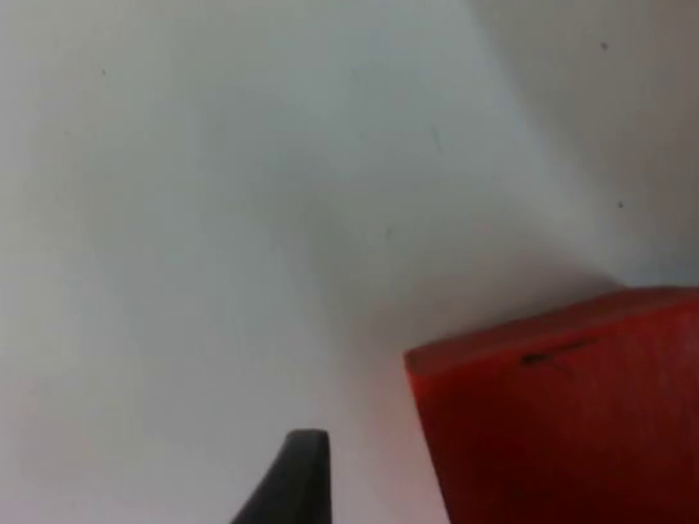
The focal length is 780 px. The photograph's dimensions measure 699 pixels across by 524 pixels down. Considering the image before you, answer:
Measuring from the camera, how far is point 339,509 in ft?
0.538

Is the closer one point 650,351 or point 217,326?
point 650,351

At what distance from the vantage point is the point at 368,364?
0.165 metres

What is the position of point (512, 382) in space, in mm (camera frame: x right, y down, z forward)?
(24, 18, 116)

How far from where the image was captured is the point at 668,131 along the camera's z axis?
16.5 centimetres

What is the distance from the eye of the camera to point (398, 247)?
0.166m

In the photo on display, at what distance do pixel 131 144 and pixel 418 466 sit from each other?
9.2 cm

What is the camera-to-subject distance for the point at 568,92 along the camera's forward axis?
0.166 metres

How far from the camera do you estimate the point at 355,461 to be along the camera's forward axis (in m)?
0.164

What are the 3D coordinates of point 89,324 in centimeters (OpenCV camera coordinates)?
(-5.6, 1.3, 16.9)

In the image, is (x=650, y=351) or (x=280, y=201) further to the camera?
(x=280, y=201)

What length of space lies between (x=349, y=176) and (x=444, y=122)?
0.076 ft

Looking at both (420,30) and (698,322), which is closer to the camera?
(698,322)

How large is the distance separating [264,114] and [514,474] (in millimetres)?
93

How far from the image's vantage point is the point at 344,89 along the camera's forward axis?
6.65 inches

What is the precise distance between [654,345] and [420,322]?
59 millimetres

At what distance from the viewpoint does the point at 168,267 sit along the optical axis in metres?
0.169

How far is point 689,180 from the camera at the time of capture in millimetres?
164

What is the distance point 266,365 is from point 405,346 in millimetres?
30

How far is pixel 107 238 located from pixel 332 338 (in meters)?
0.053

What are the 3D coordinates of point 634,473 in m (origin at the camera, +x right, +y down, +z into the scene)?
(0.041, 0.030, 0.114)
